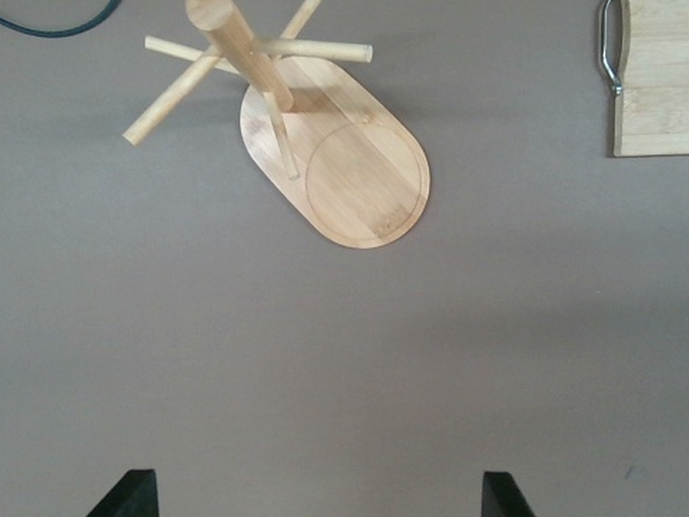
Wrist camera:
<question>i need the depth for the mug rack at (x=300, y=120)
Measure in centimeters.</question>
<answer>about 57.5 centimeters</answer>
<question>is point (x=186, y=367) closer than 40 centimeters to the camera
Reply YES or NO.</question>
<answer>NO</answer>
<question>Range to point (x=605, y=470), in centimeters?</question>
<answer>about 61.9 centimeters</answer>
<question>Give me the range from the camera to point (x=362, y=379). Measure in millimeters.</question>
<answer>about 612 millimeters</answer>
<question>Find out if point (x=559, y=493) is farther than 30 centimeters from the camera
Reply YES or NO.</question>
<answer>YES</answer>
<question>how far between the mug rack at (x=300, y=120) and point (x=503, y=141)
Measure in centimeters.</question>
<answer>about 21.3 centimeters</answer>
